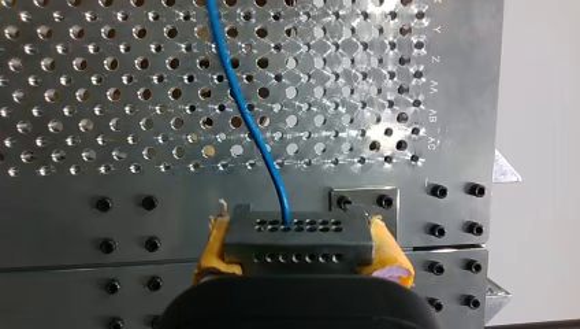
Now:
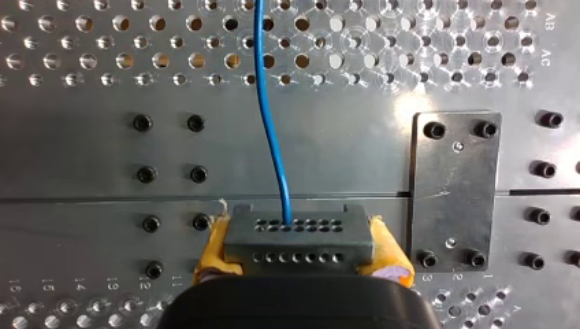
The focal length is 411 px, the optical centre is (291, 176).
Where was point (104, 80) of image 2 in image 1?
[72, 170]
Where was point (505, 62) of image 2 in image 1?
[400, 147]
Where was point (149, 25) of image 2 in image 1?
[110, 126]
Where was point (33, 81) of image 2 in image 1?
[12, 173]
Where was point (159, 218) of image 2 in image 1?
[119, 281]
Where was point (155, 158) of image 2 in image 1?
[115, 232]
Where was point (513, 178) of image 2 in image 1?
[412, 238]
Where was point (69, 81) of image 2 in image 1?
[42, 172]
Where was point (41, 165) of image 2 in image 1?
[18, 241]
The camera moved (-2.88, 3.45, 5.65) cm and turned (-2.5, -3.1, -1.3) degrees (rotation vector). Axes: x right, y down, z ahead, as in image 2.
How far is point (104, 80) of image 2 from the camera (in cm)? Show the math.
Same point in image 1: (72, 170)
Lens distortion: small
With the camera's turn undone = (72, 170) rotated by (2.5, 3.1, 1.3) degrees = (100, 148)
Shift in y = 148 - 80 = 68 px
Pixels from centre = 148 - 176 = -28 px
Depth = (focal length * move down - pixels from centre * move ahead) / shift = (411 * 3.45 - (-28) * 5.65) / 68 = (1417.95 - (-158.2)) / 68 = 1576.15 / 68 = 23.2 cm
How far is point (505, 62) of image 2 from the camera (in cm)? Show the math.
Same point in image 1: (400, 147)
Lens distortion: small
With the camera's turn undone = (400, 147) rotated by (2.5, 3.1, 1.3) degrees = (426, 131)
Shift in x = 426 - 505 = -79 px
Pixels from centre = 426 - 291 = 135 px
Depth = (focal length * move right - pixels from centre * move ahead) / shift = (411 * (-2.88) - 135 * 5.65) / (-79) = (-1183.68 - 762.75) / (-79) = -1946.43 / (-79) = 24.6 cm
